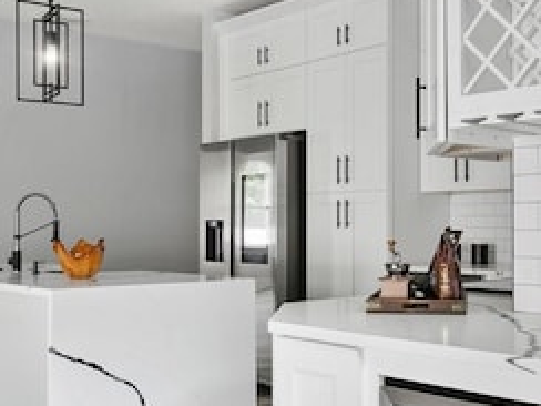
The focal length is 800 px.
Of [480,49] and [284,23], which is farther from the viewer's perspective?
[284,23]

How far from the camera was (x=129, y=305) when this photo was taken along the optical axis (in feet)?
10.5

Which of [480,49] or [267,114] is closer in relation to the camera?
[480,49]

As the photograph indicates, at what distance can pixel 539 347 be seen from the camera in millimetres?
1553

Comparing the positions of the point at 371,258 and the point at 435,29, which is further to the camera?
the point at 371,258

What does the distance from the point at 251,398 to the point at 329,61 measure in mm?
2372

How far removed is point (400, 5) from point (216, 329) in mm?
2376

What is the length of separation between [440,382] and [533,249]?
29.7 inches

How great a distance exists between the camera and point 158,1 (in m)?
5.67

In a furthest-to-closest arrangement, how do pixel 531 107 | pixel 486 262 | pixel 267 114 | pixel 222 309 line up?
pixel 267 114, pixel 486 262, pixel 222 309, pixel 531 107

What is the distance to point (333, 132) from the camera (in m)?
5.03

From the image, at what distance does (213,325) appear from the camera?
3.46 m

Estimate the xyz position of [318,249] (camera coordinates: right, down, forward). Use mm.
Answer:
(313, 302, 5108)

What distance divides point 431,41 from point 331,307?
0.79 meters

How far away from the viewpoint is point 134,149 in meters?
6.91

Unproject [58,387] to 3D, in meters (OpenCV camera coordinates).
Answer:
(-0.79, 0.69, 3.01)

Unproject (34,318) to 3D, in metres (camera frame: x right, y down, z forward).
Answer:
(-1.11, 0.55, 3.84)

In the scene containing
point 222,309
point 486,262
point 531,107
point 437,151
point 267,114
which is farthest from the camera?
point 267,114

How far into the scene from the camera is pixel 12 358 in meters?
4.01

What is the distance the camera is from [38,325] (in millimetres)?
3812

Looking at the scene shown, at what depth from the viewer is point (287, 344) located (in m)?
1.98

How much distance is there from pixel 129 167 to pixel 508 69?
5175mm

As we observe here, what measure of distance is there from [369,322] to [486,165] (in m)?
2.72
